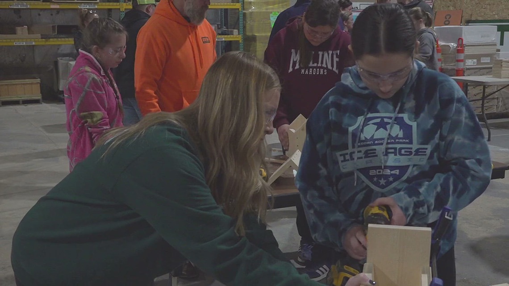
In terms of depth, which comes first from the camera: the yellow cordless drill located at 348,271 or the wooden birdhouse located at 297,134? It looks like the yellow cordless drill is nearer.
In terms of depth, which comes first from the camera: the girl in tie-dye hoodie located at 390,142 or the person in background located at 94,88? It looks like the girl in tie-dye hoodie is nearer.
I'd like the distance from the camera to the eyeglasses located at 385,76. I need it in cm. Approximately 226.6 centimetres.
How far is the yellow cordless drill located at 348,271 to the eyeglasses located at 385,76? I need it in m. approx 0.527 metres
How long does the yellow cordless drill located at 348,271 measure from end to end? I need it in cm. Probably 24.9 centimetres.
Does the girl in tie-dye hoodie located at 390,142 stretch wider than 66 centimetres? nope
